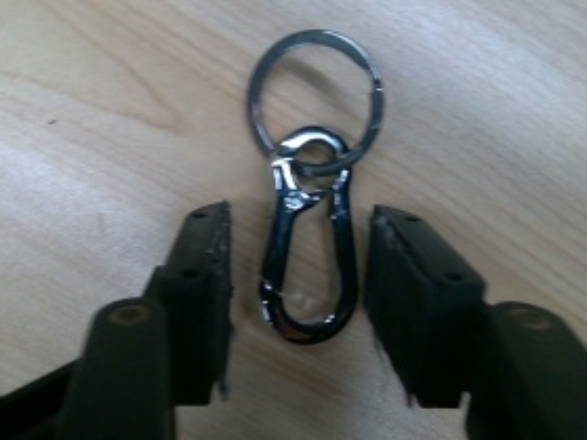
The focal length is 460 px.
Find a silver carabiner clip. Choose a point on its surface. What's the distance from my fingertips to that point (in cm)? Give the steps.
Where the fingertips would meet: at (298, 253), depth ≈ 11.2 cm
Silver carabiner clip: at (297, 201), depth ≈ 10.5 cm
Forward = object depth - fingertip depth = 10.5 - 11.2 = -0.7 cm
Right of the fingertips ≈ -0.1 cm
Down from the fingertips ≈ -1.2 cm
Distance = sqrt(forward^2 + right^2 + down^2) = sqrt((-0.7)^2 + (-0.1)^2 + (-1.2)^2) = 1.4 cm
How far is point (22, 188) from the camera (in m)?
0.11
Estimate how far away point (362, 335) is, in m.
0.11
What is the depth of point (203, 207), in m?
0.11
